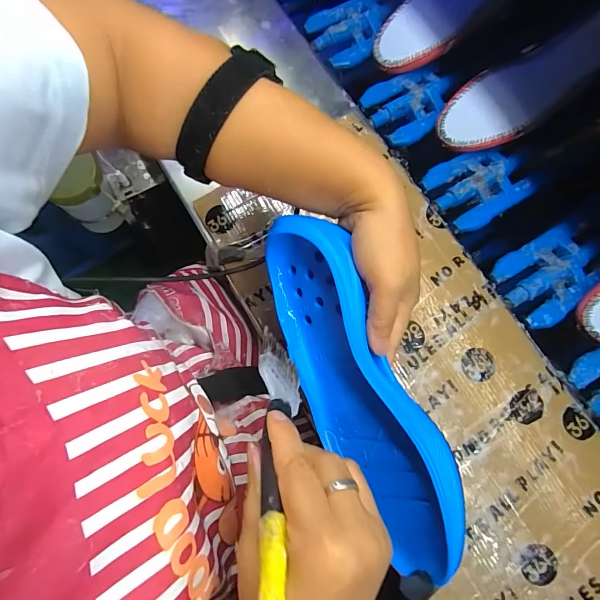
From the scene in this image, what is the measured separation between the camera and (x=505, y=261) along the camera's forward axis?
455 millimetres

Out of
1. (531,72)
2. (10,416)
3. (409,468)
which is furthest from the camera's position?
(531,72)

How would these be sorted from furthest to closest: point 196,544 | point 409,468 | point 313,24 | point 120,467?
point 313,24, point 409,468, point 196,544, point 120,467

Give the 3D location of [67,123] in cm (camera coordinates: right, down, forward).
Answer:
(-12.0, -9.1, 19.5)

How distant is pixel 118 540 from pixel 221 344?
0.663 feet

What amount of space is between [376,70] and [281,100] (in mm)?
370

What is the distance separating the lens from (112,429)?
0.167m

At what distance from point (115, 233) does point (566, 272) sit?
23.62 inches

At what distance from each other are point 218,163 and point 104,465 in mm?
185

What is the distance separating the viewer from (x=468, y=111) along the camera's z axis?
0.471m

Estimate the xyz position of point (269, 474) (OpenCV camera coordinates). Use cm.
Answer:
(-1.6, 9.0, 19.7)

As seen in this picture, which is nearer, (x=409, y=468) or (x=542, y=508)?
(x=409, y=468)

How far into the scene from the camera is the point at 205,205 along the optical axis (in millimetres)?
427

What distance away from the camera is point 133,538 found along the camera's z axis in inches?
6.59

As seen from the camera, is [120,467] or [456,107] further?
[456,107]

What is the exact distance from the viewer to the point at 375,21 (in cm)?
53.1

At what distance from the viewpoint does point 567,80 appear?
1.434 feet

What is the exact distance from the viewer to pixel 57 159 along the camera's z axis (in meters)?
0.206

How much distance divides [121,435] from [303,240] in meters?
0.160

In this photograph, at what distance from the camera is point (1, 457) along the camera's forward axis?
0.130 meters

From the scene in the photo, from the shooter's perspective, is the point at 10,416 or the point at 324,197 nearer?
the point at 10,416

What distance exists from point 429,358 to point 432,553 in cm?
18.1

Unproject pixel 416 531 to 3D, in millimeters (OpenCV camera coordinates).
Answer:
(78, 156, 255)
